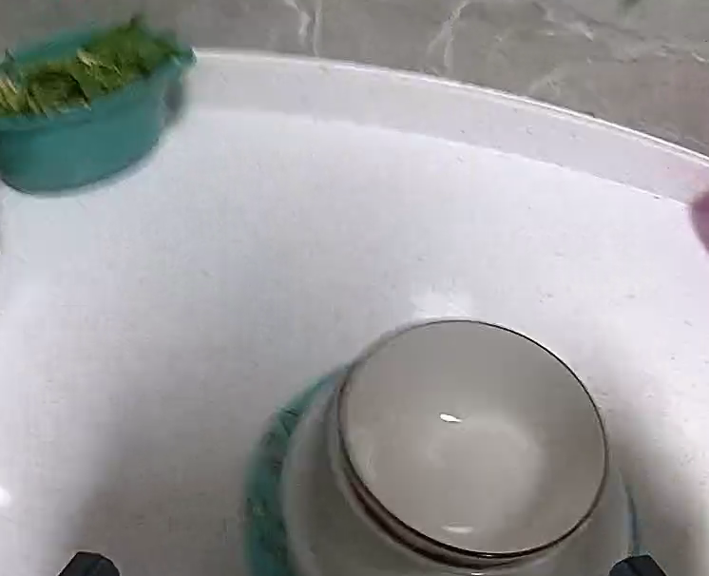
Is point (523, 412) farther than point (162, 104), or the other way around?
point (162, 104)

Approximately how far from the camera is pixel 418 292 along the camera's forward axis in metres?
0.429

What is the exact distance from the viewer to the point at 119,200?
470mm

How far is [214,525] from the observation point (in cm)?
28.9

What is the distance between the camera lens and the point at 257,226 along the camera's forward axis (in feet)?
1.508

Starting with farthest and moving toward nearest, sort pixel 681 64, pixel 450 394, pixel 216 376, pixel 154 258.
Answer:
pixel 681 64 > pixel 154 258 > pixel 216 376 > pixel 450 394

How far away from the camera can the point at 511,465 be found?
0.846 feet

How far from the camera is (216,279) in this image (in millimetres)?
416

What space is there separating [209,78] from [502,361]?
17.30 inches

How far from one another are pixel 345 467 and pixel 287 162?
36.4cm

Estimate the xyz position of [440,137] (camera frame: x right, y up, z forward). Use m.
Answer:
(0.086, 0.155, 0.582)

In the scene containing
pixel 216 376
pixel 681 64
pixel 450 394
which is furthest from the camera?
pixel 681 64

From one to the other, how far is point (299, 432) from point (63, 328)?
21.7 centimetres

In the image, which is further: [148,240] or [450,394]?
[148,240]

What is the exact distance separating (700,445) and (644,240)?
22.8 cm

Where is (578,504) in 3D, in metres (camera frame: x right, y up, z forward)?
(0.095, -0.088, 0.223)

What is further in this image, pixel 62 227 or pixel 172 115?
pixel 172 115

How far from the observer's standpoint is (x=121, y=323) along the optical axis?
379 millimetres

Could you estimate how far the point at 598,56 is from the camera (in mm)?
507

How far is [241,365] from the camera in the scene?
14.39 inches

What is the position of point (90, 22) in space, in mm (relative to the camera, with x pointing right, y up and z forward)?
(-267, 285, 521)

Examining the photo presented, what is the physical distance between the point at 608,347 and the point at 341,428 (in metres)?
0.274

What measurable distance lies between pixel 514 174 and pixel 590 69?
13.5 centimetres
